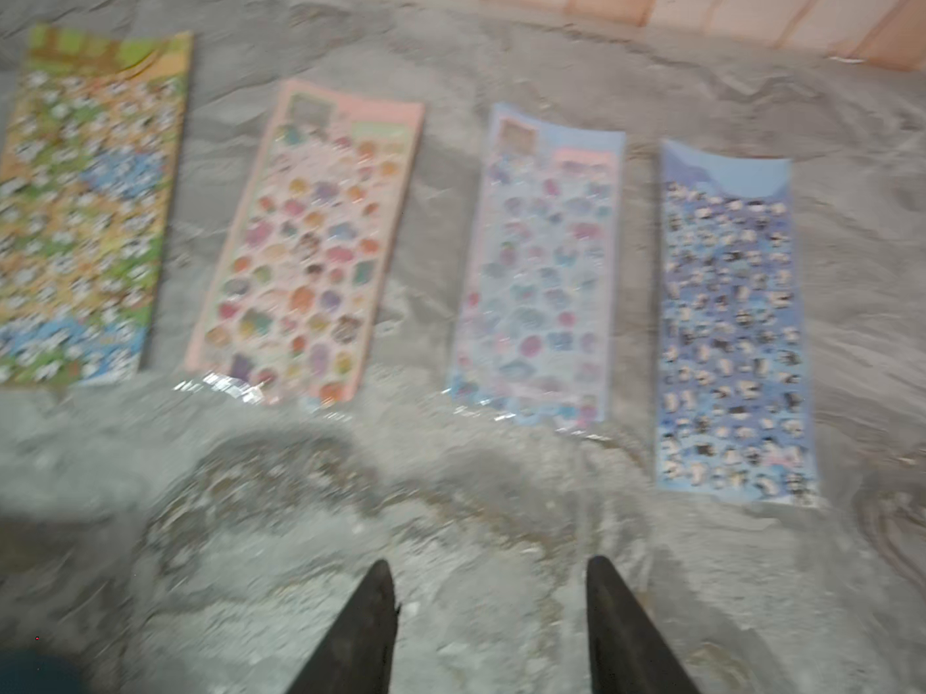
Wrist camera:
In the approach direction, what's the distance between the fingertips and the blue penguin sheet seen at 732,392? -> About 7 in
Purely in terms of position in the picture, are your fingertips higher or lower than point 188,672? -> Higher
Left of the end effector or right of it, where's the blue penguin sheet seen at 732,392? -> Right
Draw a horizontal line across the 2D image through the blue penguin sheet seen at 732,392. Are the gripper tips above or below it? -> Below
